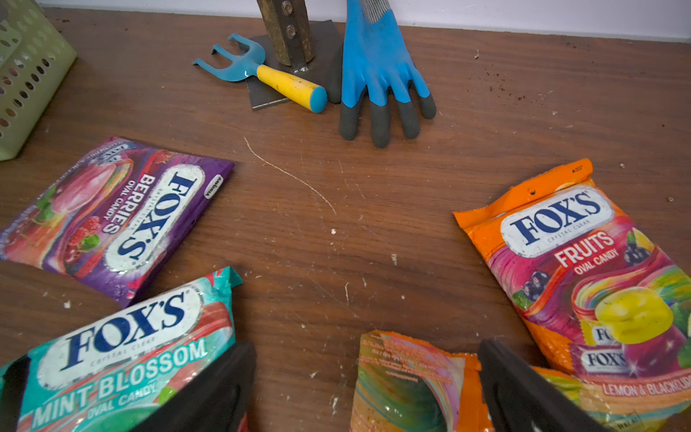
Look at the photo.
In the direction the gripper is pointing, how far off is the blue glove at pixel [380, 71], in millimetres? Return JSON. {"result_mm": 263}
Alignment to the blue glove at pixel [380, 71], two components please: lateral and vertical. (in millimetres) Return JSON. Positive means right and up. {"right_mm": 25, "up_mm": 105}
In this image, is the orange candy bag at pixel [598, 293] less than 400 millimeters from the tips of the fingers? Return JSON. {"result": true}
